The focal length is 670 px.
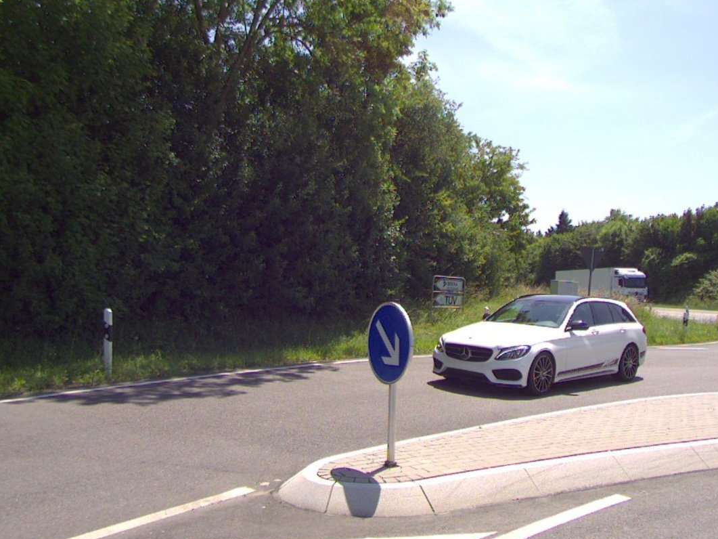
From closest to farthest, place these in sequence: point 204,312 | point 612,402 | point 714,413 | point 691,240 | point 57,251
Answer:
point 714,413, point 612,402, point 57,251, point 204,312, point 691,240

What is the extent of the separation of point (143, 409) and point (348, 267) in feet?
38.9

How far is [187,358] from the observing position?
37.5 ft

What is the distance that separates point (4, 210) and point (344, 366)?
6.66 m

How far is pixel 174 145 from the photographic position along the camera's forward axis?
51.0 feet

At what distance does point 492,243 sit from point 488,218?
419cm

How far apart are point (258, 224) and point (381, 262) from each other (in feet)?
14.7

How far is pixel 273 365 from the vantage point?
1113cm

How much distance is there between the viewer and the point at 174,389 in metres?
8.83

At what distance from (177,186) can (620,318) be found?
9283 millimetres

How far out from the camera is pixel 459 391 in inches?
387

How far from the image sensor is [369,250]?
61.9 ft

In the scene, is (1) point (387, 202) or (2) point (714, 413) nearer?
(2) point (714, 413)

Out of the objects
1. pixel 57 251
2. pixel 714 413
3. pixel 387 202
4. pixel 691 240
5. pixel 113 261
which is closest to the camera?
pixel 714 413

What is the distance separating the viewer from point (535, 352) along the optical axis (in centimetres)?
1036

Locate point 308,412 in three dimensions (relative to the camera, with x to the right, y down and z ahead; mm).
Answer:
(-610, 1629, 7829)

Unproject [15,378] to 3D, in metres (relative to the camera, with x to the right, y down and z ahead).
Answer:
(-4.73, 1.44, 8.83)

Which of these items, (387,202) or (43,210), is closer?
(43,210)

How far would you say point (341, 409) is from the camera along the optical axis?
316 inches

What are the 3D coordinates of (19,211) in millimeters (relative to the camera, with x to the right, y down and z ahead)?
(-5963, -982, 11391)

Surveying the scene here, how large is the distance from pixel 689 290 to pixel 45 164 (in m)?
78.0

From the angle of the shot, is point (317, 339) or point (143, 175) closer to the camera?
point (143, 175)

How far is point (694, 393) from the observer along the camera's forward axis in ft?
30.7
